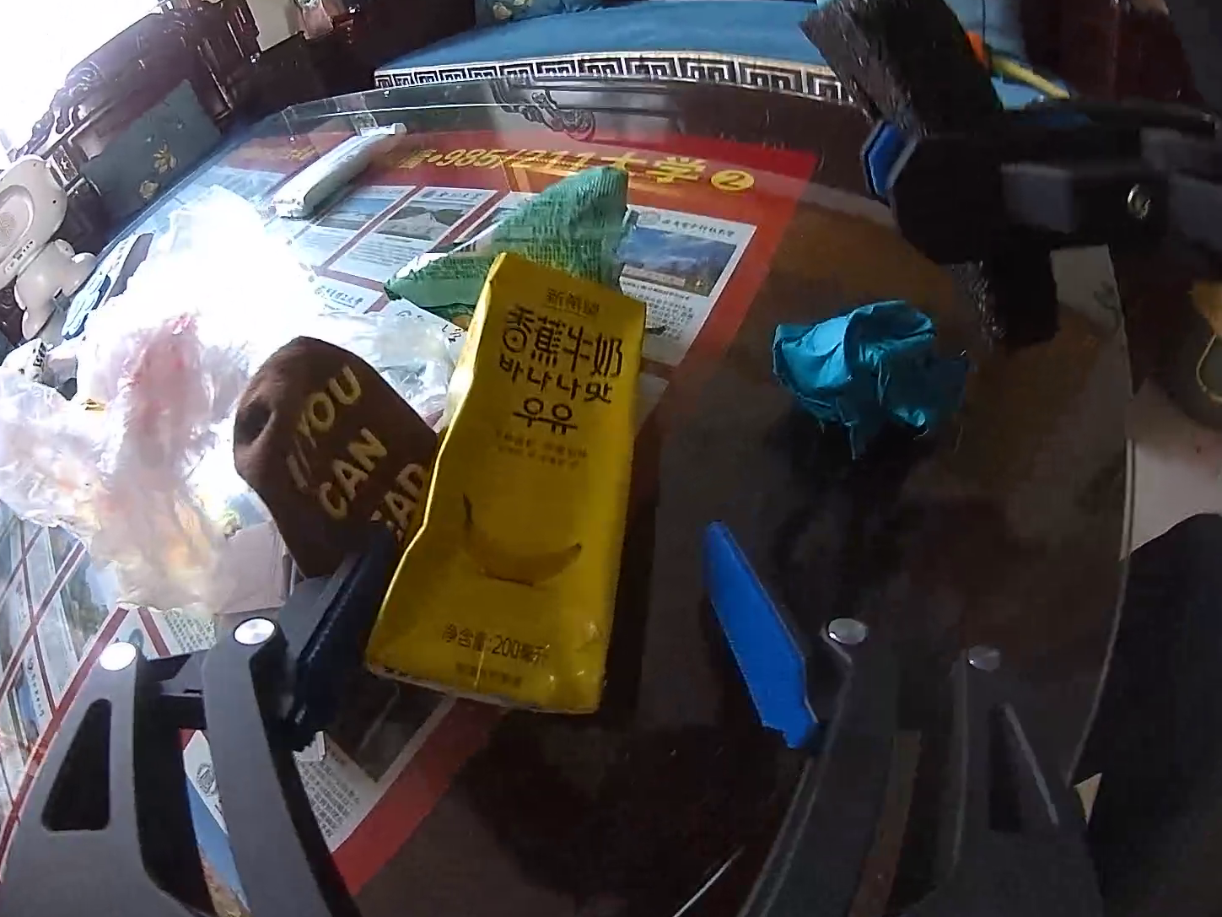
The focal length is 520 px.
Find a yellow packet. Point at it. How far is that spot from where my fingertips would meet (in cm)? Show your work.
Where the fingertips would meet: pixel (549, 531), depth ~ 13.1 cm
Yellow packet: pixel (497, 606), depth ~ 9.7 cm
Ahead = object depth - fingertip depth = 9.7 - 13.1 = -3.4 cm
Right of the fingertips ~ -1.0 cm
Down from the fingertips ~ 0.7 cm
Distance = sqrt(ahead**2 + right**2 + down**2) = sqrt((-3.4)**2 + (-1.0)**2 + 0.7**2) = 3.6 cm
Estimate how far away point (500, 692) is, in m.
0.09
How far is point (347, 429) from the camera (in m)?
0.13
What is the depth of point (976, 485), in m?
0.12
